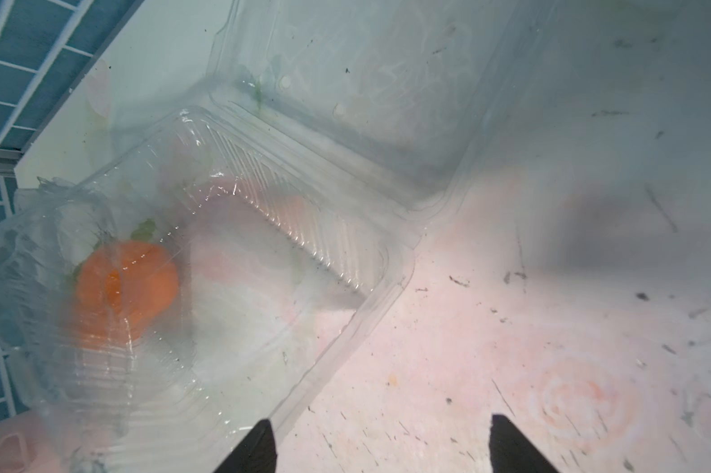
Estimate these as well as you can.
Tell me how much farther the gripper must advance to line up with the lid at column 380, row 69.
Looks like 123 mm.
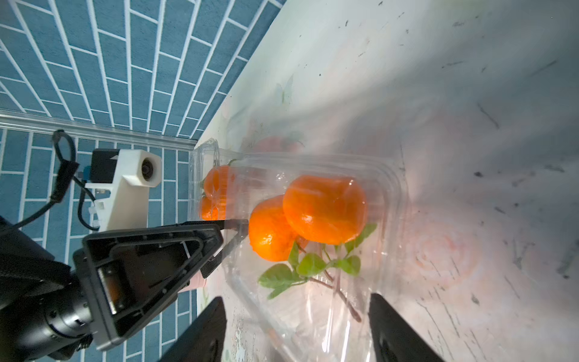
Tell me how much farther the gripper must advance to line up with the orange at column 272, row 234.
Looks like 74 mm.
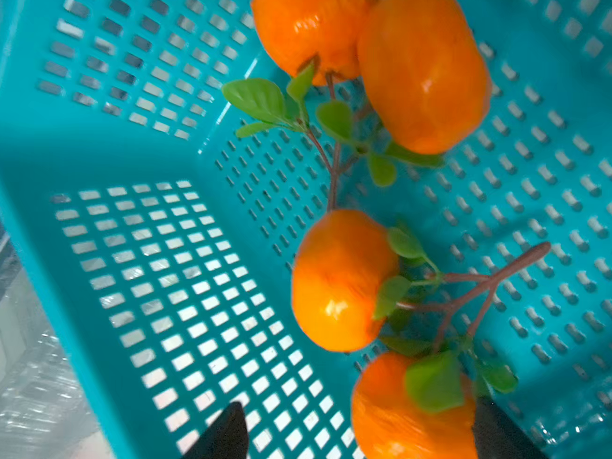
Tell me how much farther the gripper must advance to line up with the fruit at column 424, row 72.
Looks like 63 mm.
